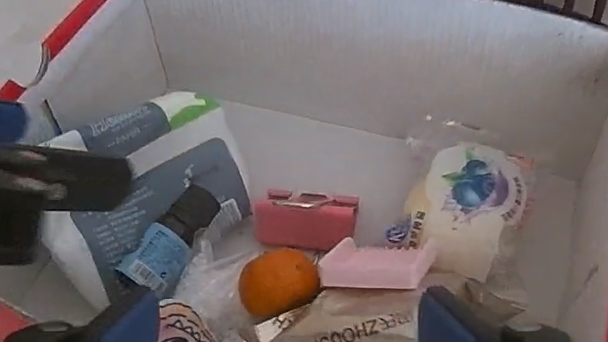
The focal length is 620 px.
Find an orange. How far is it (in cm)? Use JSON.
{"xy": [278, 282], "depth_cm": 26.6}
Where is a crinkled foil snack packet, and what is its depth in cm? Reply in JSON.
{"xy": [354, 339], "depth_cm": 23.2}
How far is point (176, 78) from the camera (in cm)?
40.9
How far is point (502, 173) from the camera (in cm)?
29.6
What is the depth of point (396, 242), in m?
0.288
